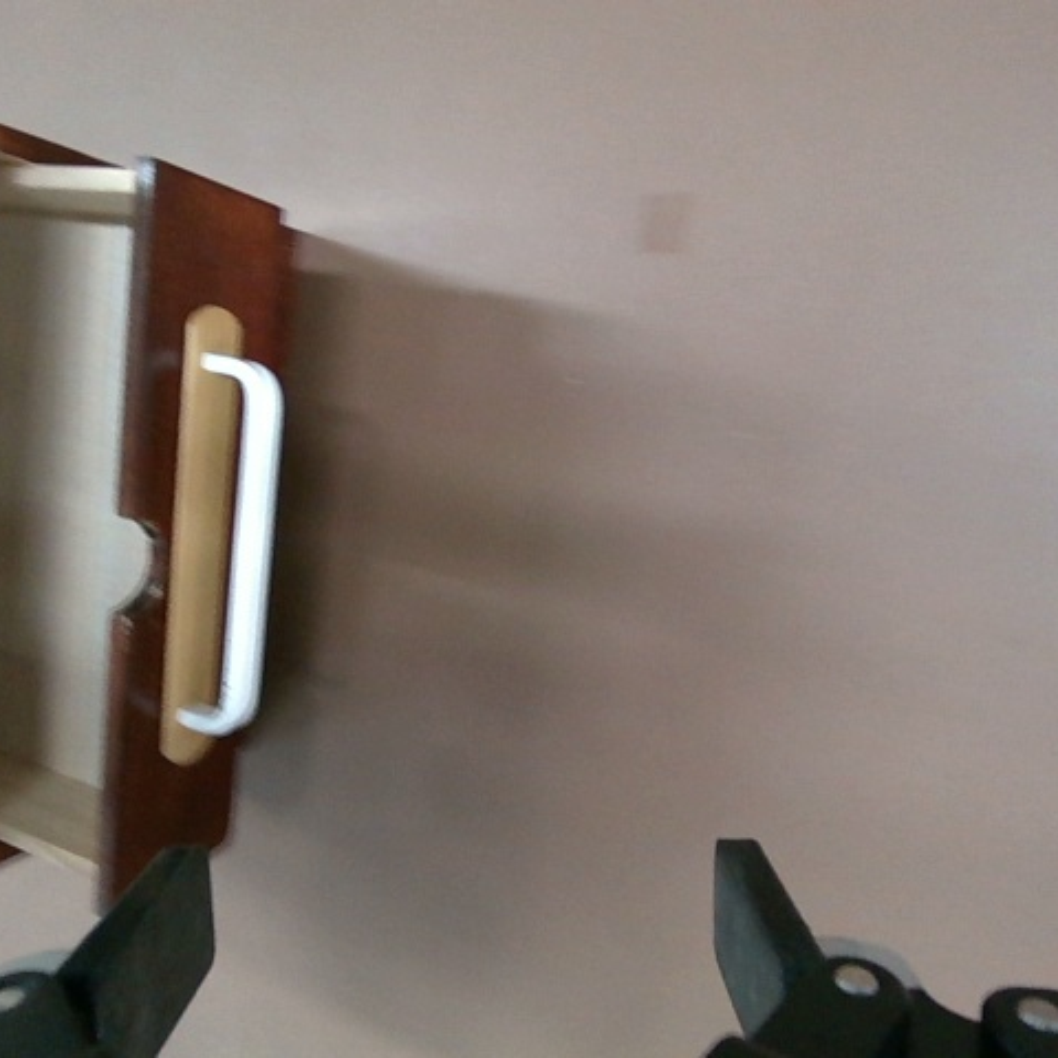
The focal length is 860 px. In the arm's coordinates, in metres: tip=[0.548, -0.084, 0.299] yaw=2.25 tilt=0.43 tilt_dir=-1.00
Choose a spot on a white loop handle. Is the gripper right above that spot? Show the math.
White loop handle: pixel (243, 549)
Going straight down, the gripper lands at: (731, 582)
Error right in the picture ≈ -0.187 m
Error up in the picture ≈ 0.023 m
Picture right, in the arm's axes = (cos(yaw), sin(yaw)) = (cos(2.25), sin(2.25)) = (-0.628, 0.778)
Picture up, in the arm's axes = (-sin(yaw), cos(yaw)) = (-0.778, -0.628)
Move = error right × picture right + error up × picture up = -0.187 × (-0.628, 0.778) + 0.023 × (-0.778, -0.628) = (0.100, -0.160) m
Goal = tip + move = (0.548, -0.084) + (0.100, -0.160) = (0.648, -0.244) m
Length of the move = √(0.100² + (-0.160)²) = 0.189 m
Lined up (within 0.02 m)? 0.189 ≥ 0.02, so no
